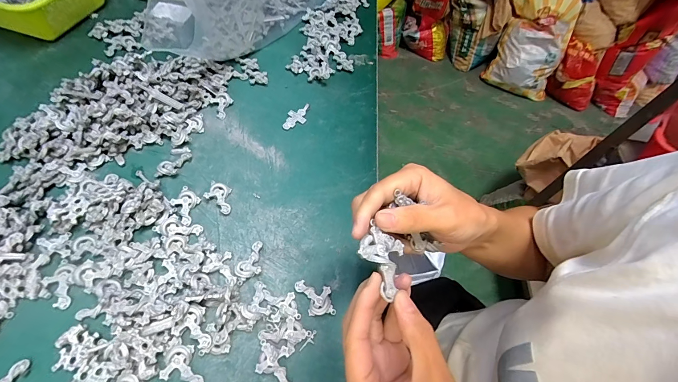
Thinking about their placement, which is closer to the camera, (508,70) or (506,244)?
(506,244)

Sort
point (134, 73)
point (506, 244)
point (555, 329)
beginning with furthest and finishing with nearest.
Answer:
point (134, 73), point (506, 244), point (555, 329)

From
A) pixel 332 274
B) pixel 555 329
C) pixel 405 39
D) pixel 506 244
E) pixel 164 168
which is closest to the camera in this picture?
pixel 555 329

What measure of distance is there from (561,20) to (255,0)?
1.664 m

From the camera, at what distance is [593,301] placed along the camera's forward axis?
0.207m

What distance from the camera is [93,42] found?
0.546 m

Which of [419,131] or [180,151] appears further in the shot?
[419,131]

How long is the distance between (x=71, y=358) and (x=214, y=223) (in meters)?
0.177

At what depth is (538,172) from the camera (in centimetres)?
101.2

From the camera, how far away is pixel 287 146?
0.456m

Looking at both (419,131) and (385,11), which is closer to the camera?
(419,131)

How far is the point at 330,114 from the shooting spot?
0.496 meters

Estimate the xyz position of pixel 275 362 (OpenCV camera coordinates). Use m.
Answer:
(-0.061, 0.165, 0.304)

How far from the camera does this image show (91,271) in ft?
1.091

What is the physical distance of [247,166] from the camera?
17.00 inches

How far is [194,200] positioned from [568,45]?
6.492 feet

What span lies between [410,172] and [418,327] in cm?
10.7

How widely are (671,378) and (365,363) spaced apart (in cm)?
16.5

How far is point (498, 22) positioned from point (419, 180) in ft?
6.277

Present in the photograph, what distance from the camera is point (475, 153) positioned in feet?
4.874

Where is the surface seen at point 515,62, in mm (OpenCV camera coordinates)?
(948, -692, 1688)

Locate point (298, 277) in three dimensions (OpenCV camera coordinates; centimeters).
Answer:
(-4.6, 9.8, 35.6)

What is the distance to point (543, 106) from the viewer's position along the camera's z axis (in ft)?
5.815
